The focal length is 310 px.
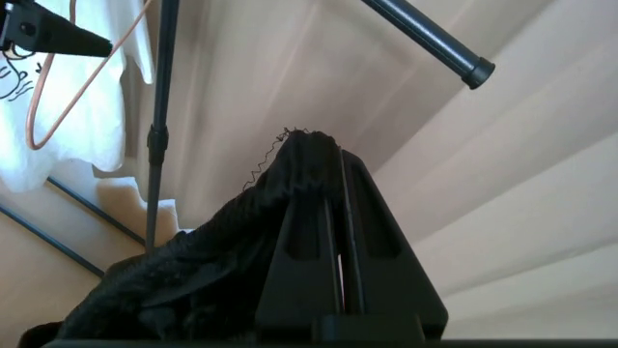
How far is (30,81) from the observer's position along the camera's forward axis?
0.669m

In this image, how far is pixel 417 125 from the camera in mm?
543

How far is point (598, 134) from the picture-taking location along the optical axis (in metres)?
0.426

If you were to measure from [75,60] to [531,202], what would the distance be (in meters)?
0.907

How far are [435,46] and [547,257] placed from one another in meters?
0.545

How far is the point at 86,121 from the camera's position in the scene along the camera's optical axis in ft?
2.585

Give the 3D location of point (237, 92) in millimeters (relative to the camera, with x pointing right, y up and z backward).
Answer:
(-151, 178, -698)

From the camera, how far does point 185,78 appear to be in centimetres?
75.2

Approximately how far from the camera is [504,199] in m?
0.551

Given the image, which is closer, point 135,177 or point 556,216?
point 556,216

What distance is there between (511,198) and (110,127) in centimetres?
89.7

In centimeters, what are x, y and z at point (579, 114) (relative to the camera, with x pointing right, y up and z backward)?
(37.5, 7.9, -42.3)

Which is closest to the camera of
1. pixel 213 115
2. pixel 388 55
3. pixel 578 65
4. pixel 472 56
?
pixel 472 56

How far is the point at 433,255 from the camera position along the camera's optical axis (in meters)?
0.733

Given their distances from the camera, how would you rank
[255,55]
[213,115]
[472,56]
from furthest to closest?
1. [213,115]
2. [255,55]
3. [472,56]

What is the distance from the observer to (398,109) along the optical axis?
54.7 cm

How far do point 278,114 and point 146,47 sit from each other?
29.6 centimetres

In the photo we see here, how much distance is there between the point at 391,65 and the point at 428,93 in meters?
0.074

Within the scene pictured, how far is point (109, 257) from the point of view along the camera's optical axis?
1129mm

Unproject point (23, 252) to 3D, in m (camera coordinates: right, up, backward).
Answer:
(-0.934, -0.266, -1.033)

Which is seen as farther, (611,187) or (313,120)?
(313,120)

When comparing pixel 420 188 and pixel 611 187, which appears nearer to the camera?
pixel 611 187

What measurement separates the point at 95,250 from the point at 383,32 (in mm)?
1196
